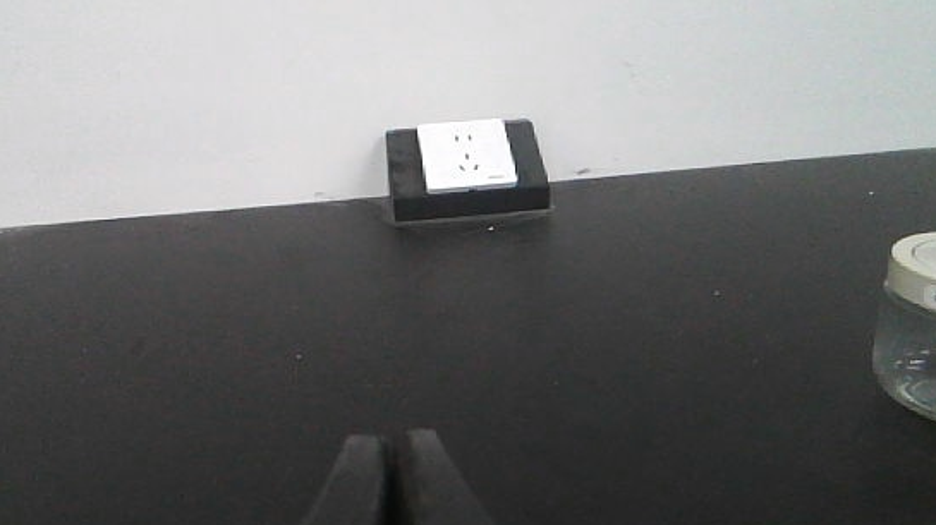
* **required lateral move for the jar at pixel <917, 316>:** Right.
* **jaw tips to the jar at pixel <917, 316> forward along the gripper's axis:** 268 mm.
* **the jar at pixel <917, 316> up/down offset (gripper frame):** Down: 96 mm.
